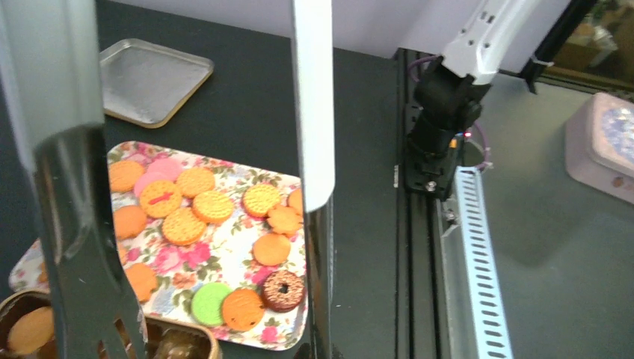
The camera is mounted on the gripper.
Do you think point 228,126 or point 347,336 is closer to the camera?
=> Checking point 228,126 against point 347,336, the one with less depth is point 347,336.
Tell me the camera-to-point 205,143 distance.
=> The range from the camera to point 205,143 is 477 millimetres.
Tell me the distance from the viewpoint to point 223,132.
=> In camera coordinates, point 223,132 has a depth of 495 millimetres.
